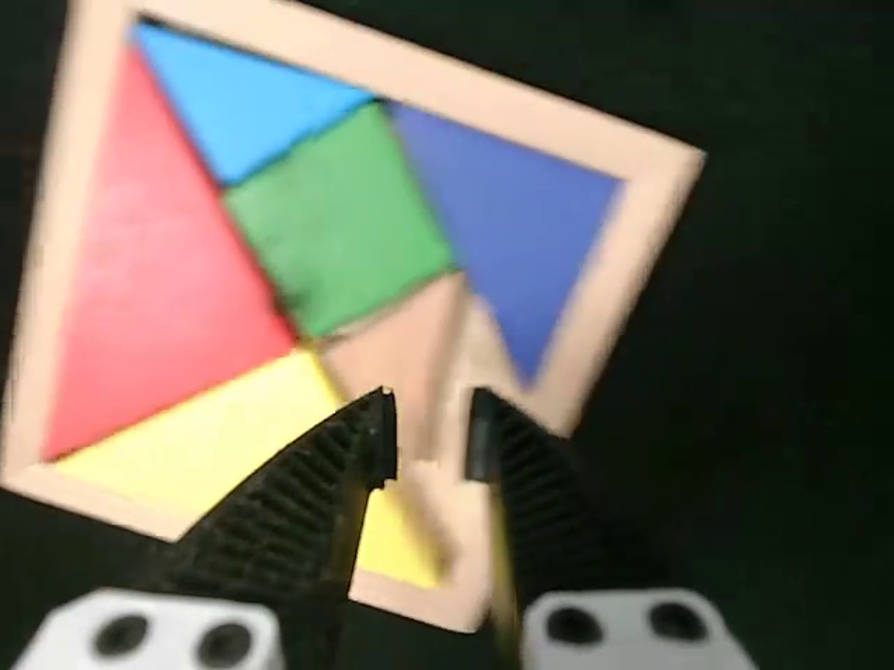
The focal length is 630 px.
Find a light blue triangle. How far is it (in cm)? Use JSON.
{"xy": [246, 105], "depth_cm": 12.8}
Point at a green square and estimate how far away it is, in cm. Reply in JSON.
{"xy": [337, 222], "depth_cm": 13.3}
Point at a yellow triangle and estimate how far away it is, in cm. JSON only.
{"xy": [185, 457], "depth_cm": 15.3}
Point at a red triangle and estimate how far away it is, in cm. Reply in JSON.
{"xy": [172, 314], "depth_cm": 14.2}
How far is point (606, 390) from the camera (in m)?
0.145
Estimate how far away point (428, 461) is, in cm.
15.0
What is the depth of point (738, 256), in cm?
13.5
